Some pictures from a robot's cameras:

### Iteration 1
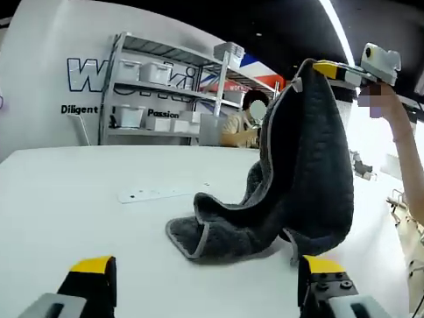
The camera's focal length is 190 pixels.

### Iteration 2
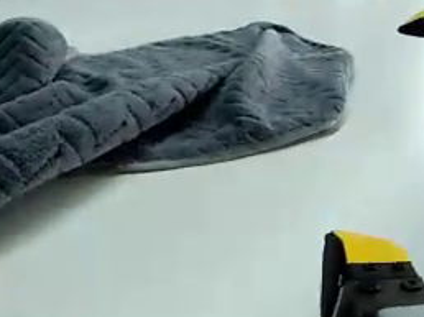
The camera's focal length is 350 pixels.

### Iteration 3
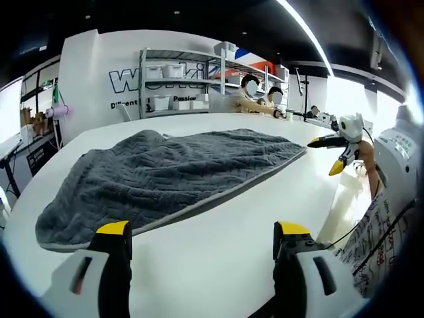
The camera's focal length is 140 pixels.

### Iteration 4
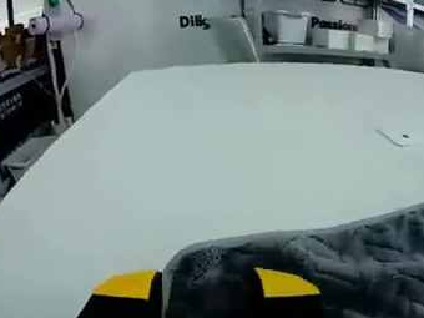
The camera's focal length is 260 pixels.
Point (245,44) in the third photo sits 2.8 m from the camera.
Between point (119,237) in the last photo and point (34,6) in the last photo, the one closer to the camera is point (119,237) in the last photo.
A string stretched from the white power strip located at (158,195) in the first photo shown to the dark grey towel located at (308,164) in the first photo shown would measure 0.3 m.
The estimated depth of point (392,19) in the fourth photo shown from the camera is 2.3 m.
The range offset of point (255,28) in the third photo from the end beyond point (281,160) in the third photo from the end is 0.3 m.
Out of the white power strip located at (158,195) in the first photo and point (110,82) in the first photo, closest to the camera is the white power strip located at (158,195) in the first photo.
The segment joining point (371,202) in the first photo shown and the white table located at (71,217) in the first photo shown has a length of 1.1 m.
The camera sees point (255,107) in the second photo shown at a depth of 0.3 m.
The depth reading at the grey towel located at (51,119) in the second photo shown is 0.2 m.
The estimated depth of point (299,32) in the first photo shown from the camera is 2.5 m.
